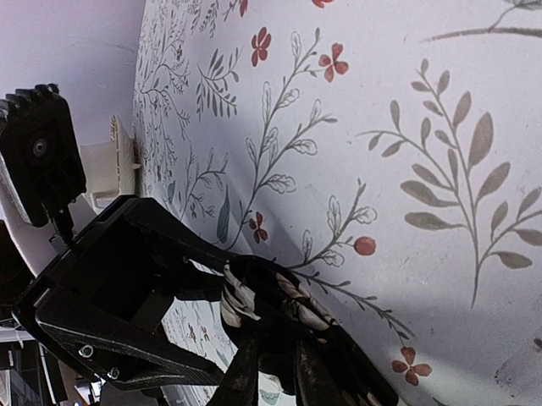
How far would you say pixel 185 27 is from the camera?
19.1cm

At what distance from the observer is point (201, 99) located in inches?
6.61

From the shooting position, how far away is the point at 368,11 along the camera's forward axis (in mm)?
66

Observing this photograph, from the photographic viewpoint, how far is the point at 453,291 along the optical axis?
57mm

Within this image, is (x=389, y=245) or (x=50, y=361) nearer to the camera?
(x=389, y=245)

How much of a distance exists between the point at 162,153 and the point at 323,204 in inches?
8.50

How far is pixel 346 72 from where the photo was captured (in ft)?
0.252

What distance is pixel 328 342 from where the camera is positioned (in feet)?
0.280

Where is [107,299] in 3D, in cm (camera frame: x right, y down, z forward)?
(-8.5, 5.1, 12.7)

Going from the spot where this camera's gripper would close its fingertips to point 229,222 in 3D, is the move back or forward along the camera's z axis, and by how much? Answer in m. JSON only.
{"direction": "forward", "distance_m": 0.058}

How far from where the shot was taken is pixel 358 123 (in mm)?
76

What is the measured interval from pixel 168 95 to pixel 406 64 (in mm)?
226

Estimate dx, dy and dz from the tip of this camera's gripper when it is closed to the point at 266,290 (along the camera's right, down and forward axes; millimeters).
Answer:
(-4, -20, 7)

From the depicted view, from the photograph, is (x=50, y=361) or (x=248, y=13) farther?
(x=50, y=361)

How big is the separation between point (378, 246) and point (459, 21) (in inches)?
2.42

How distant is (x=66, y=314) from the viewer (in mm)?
89

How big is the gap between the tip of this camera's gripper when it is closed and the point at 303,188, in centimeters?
5.8

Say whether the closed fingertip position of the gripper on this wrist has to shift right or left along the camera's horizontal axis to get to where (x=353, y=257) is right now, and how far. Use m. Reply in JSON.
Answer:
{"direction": "right", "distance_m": 0.023}

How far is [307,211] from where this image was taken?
3.89 inches

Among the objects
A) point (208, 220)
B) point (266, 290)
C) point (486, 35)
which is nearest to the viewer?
point (486, 35)

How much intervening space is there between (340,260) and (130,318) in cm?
12.2

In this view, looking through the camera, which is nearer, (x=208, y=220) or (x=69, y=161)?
(x=69, y=161)

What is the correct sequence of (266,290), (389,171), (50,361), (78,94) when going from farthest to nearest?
(50,361), (78,94), (266,290), (389,171)

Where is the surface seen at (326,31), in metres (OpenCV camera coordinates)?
(0.017, -0.054, 0.080)

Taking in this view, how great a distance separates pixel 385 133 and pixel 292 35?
0.178 ft

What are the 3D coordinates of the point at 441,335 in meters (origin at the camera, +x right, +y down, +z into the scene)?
(0.043, 0.034, 0.059)

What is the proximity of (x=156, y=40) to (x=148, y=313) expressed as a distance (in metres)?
0.288
